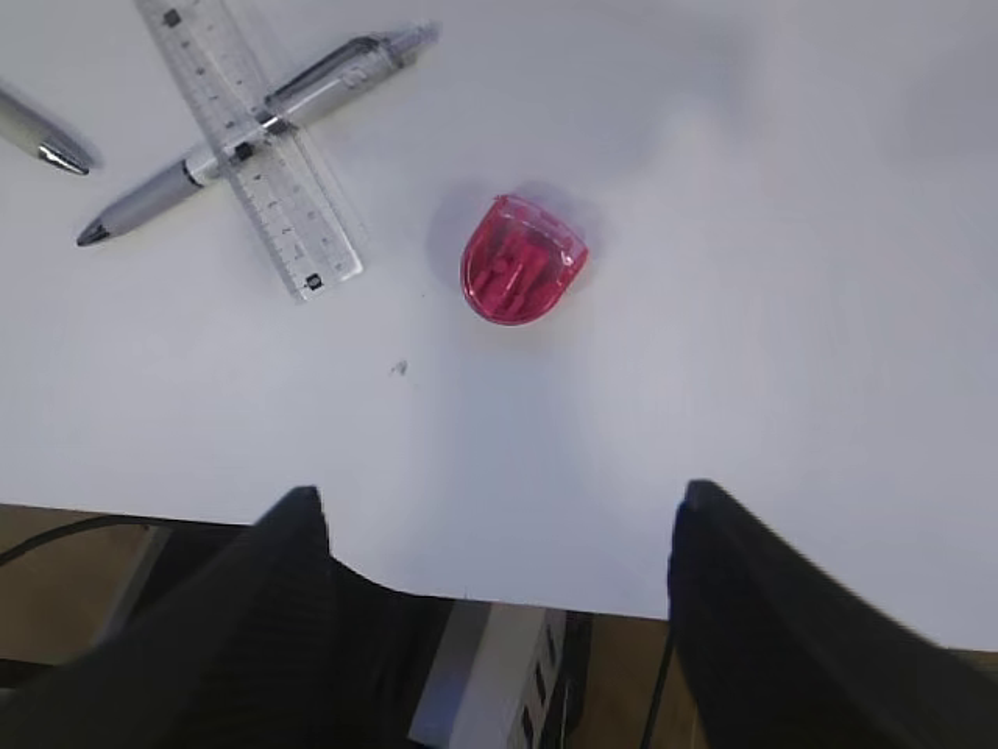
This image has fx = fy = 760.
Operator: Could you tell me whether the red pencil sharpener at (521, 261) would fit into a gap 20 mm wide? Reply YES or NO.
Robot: NO.
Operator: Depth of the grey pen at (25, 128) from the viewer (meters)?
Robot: 0.274 m.
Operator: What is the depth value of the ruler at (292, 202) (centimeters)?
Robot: 26.6 cm.
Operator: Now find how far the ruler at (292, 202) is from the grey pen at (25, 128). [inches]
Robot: 3.9 in.
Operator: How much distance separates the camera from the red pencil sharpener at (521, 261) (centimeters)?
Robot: 25.5 cm.
